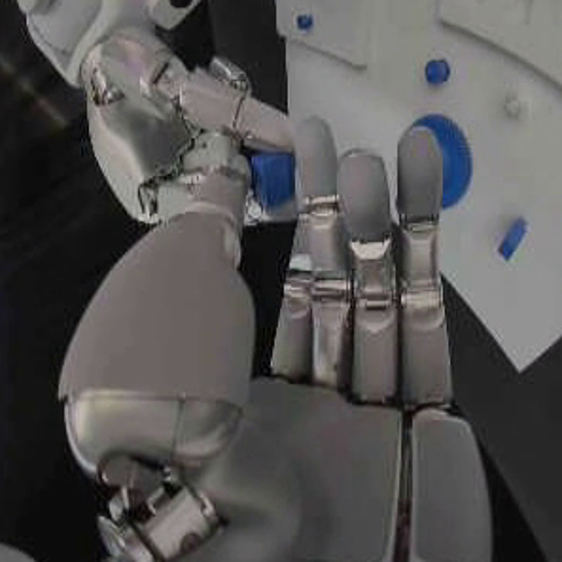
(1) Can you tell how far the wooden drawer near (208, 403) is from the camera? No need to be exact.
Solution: I can't answer that: there isn't a wooden drawer in the photo.
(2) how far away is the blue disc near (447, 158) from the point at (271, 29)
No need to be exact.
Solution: 28 centimetres
